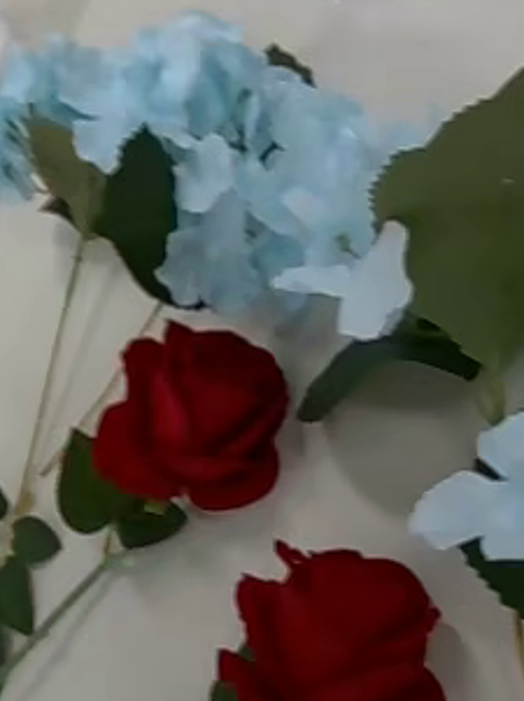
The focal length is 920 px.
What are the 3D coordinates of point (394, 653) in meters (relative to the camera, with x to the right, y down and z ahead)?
(0.046, 0.106, 0.308)

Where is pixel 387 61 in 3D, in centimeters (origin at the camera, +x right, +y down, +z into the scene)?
(6.4, -14.4, 49.0)

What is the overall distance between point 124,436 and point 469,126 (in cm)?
23.2

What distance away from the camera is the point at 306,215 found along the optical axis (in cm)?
37.6

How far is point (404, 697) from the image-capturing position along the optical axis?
31.7 centimetres

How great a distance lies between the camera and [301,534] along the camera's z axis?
1.344 feet

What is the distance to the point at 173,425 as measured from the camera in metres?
0.409

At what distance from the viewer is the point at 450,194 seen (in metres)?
0.281

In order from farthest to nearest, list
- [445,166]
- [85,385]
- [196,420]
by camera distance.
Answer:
[85,385] > [196,420] > [445,166]

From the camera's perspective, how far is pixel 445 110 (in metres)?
0.447

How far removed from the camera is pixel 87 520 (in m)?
0.456

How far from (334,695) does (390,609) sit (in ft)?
0.119

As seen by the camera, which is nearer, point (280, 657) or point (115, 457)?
point (280, 657)

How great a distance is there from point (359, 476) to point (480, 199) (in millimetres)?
157

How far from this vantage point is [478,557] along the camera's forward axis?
0.274 m

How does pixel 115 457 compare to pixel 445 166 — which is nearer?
pixel 445 166

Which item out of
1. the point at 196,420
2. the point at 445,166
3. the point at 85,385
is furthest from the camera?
the point at 85,385

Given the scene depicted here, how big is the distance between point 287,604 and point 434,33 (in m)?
0.300

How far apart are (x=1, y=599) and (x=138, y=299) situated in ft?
0.654

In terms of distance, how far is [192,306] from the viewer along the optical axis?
436 millimetres

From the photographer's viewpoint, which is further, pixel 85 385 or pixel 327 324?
pixel 85 385

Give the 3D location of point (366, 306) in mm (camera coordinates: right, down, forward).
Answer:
(35, -14, 313)

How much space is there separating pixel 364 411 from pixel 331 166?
4.21 inches
